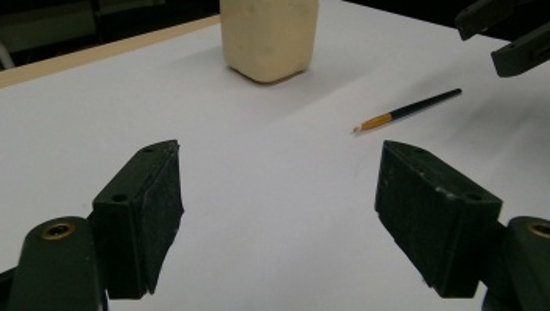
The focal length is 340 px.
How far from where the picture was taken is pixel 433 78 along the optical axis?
15.39 inches

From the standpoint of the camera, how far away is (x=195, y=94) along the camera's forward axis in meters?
0.34

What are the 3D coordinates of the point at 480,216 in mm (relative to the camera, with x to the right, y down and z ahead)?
(44, 13, 74)

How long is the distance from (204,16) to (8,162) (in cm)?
107.4

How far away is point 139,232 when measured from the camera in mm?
72

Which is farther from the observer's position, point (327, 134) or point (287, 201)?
point (327, 134)

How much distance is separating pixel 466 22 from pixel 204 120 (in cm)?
23.9

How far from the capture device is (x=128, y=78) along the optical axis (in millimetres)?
370

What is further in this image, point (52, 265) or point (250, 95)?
point (250, 95)

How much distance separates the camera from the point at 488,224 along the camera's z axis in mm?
74

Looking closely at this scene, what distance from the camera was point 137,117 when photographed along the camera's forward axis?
31.0cm

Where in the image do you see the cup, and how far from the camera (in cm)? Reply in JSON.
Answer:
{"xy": [270, 25], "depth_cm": 31.8}

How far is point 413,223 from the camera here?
89 mm

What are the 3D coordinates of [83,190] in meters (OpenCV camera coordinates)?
(-0.138, 0.025, 0.234)

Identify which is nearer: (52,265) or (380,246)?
(52,265)

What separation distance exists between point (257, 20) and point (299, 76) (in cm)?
8.8

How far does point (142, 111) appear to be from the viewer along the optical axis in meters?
0.32

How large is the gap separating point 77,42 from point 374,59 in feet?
5.45
